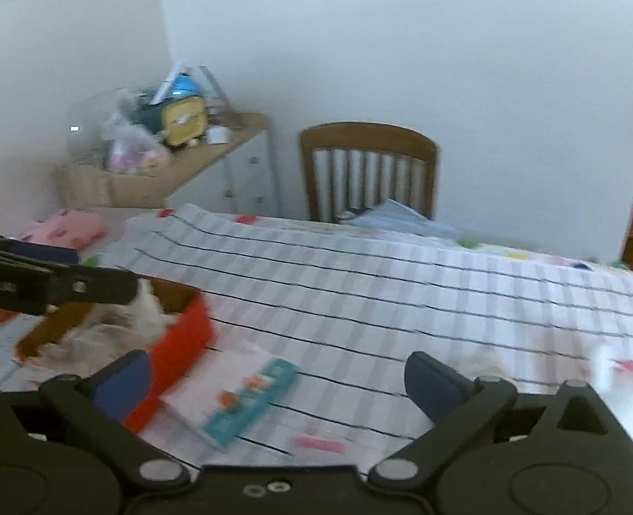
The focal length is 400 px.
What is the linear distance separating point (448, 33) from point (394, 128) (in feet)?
1.10

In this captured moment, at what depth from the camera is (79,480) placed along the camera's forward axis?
0.05 m

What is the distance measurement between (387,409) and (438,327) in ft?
0.43

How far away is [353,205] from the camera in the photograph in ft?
4.24

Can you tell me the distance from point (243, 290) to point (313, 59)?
0.90m

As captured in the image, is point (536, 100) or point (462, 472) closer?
point (462, 472)

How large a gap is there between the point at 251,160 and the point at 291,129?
0.20 meters

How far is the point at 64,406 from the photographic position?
0.07m

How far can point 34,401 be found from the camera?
0.229 feet

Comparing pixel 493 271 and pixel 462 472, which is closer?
pixel 462 472

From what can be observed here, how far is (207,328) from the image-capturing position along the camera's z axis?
442 millimetres

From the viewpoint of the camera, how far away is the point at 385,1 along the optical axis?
0.98 m

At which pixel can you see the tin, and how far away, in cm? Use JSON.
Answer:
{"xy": [182, 347], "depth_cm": 39.8}

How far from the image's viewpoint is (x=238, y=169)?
3.707ft

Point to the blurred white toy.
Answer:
[627,395]

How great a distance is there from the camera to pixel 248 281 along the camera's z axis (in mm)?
553

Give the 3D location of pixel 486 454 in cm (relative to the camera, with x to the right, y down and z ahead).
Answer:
(3.0, 3.3, 5.8)

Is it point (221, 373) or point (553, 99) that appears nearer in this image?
point (221, 373)

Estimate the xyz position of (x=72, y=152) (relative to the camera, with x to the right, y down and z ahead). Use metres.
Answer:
(-0.584, -0.257, 0.813)
